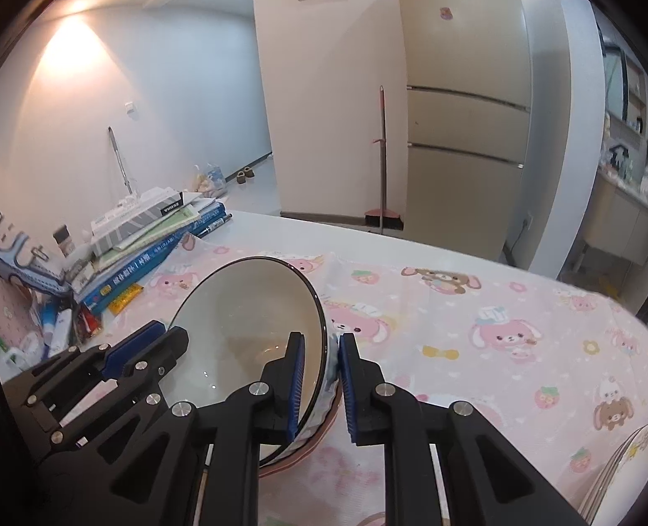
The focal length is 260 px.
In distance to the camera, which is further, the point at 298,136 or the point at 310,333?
the point at 298,136

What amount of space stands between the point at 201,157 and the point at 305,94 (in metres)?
1.64

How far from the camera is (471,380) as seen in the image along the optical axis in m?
0.17

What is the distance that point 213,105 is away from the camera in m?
2.31

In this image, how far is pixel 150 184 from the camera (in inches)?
74.45

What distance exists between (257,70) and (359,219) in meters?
2.87

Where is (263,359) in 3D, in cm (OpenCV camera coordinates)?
(-3.9, 6.2, 15.3)

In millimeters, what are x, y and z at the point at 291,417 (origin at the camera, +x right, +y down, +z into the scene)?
(-9, 45, 65)

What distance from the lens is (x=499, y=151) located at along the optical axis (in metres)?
0.77

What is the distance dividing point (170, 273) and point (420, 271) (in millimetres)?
335

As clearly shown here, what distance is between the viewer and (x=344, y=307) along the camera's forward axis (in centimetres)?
25.2

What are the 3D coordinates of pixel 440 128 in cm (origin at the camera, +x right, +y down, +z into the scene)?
(45.3, -52.9, 82.3)

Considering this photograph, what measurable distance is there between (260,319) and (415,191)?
1031mm

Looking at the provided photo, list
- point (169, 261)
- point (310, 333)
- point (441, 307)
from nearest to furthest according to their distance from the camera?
1. point (310, 333)
2. point (441, 307)
3. point (169, 261)

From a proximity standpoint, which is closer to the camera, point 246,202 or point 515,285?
point 515,285

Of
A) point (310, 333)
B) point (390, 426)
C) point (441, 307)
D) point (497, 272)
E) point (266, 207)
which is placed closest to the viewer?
point (390, 426)

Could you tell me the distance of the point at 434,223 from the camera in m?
1.08

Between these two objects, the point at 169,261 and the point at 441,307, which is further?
the point at 169,261

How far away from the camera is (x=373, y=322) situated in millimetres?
234

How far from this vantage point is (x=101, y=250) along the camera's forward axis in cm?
29.2

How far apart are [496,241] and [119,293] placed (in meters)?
1.33

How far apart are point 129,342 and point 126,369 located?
1.23 inches

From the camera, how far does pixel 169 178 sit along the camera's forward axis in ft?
6.84
